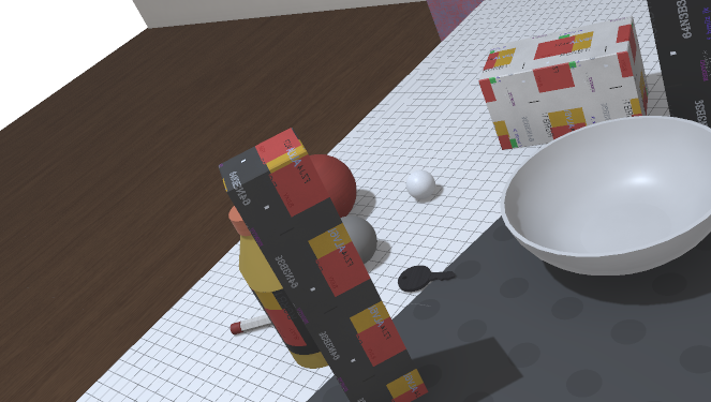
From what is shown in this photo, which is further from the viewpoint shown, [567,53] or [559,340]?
[567,53]

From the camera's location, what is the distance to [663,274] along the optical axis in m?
0.50

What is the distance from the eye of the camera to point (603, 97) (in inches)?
25.08

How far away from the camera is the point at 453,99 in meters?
0.82

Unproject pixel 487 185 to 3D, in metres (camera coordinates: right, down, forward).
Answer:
(0.114, -0.013, 0.667)

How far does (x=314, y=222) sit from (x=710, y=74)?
31.7 centimetres

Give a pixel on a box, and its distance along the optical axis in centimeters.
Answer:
(322, 273), 43.8 centimeters

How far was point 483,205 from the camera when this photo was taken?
0.65m

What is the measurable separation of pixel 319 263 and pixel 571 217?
23.2 centimetres

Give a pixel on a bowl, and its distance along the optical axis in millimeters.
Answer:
(621,194), 576 millimeters

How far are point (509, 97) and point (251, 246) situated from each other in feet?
0.91

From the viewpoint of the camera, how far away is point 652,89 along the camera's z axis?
68.7cm

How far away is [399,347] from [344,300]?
0.177ft

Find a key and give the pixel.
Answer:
(420, 278)

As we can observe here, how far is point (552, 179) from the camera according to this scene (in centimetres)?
58.8

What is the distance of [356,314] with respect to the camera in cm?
45.7

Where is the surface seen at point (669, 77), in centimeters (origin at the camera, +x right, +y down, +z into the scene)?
(22.7, -8.9, 55.7)

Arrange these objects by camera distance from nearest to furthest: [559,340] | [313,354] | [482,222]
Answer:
[559,340]
[313,354]
[482,222]

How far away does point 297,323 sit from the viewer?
53.9 cm
